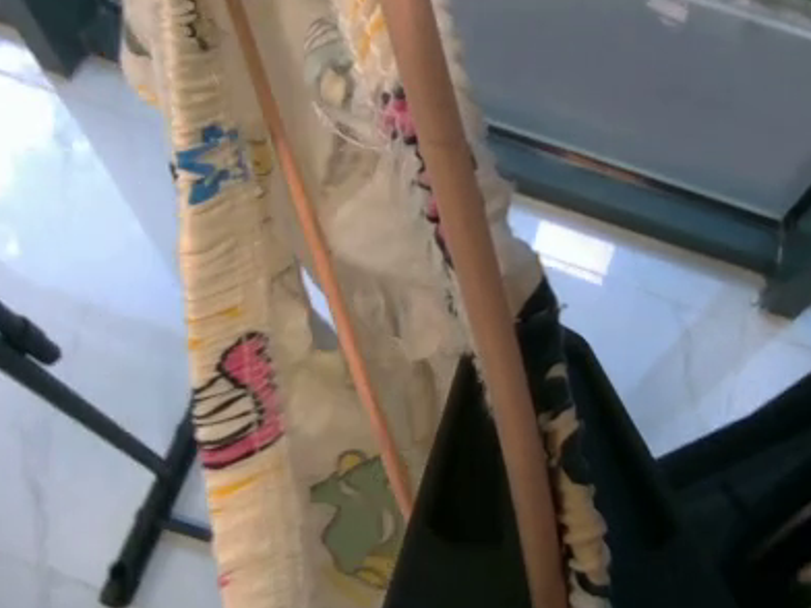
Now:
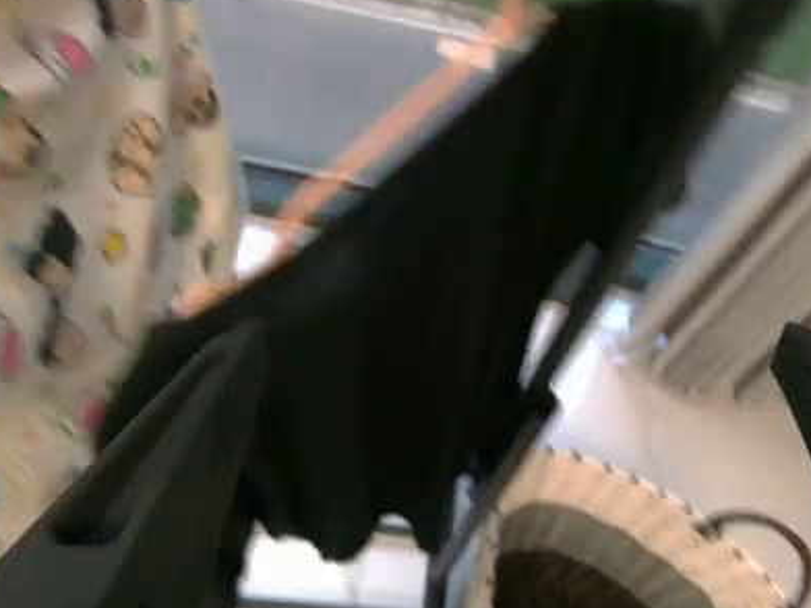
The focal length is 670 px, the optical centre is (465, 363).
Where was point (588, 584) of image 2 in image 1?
out of view
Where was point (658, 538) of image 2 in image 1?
out of view
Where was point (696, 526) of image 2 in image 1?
out of view
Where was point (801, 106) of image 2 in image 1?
out of view
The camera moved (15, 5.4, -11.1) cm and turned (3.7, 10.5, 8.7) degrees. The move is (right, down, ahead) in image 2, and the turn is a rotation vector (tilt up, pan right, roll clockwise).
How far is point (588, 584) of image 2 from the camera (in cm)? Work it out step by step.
Match in image 1: out of view, so can't triangulate
Depth ≈ 105.9 cm
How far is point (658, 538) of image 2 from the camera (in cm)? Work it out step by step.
Match in image 1: out of view, so can't triangulate
Depth ≈ 89.7 cm
